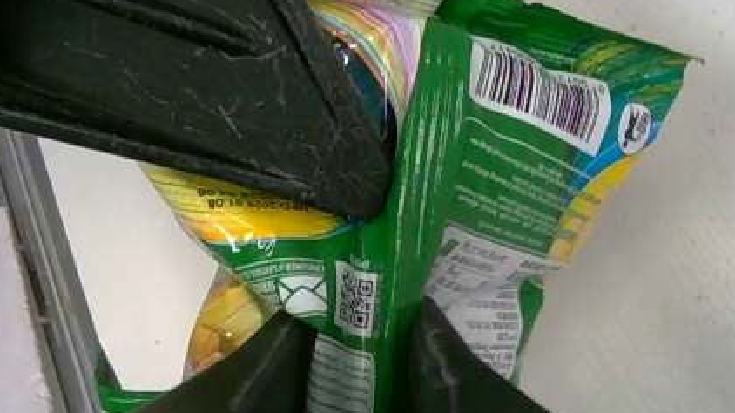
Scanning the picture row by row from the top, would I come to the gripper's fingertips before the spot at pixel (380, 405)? yes
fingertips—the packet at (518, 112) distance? 5.4 centimeters
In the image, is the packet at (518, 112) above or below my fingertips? above
